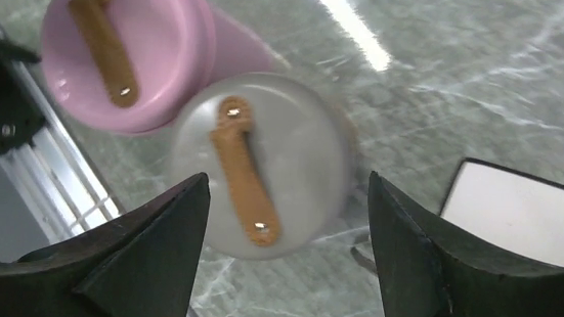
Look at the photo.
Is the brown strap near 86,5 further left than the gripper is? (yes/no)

yes

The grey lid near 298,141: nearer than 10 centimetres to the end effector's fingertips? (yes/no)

yes

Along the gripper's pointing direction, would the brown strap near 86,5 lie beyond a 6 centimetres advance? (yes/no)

yes

